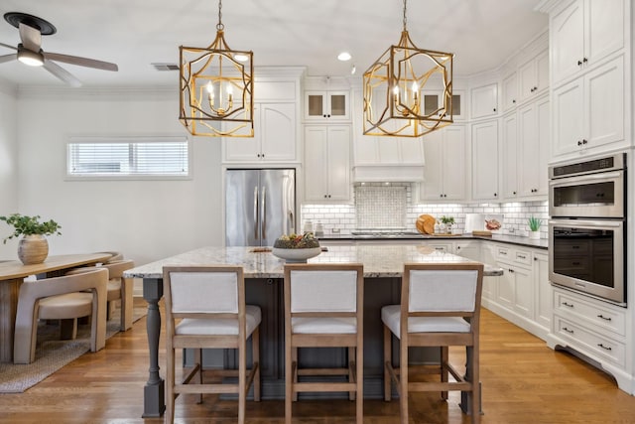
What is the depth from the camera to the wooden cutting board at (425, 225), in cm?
516.4
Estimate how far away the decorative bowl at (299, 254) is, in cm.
236.7
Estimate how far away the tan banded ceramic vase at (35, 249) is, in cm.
354.7
